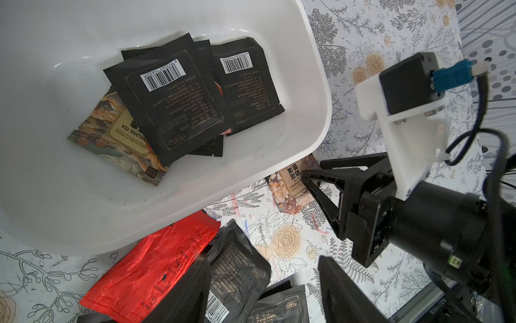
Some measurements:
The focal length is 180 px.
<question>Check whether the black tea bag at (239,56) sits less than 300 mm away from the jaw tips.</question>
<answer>yes</answer>
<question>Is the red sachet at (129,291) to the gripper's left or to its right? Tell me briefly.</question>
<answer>left</answer>
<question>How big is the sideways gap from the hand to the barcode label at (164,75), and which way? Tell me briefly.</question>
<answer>About 87 mm to the left, I think.</answer>
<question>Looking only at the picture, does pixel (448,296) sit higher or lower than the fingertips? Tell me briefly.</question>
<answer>In the picture, pixel (448,296) appears lower than the fingertips.</answer>
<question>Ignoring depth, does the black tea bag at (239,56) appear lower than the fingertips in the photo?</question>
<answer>No.</answer>
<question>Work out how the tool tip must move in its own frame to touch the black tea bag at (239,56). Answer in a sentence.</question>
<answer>It's 23 mm to the left, 95 mm up and 164 mm forward in the gripper's frame.</answer>
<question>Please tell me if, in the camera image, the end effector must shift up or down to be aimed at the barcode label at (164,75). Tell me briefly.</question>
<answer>Up in the wrist-cam view.</answer>
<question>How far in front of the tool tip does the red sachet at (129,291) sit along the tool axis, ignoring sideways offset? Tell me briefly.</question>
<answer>I'd say 24 mm.</answer>
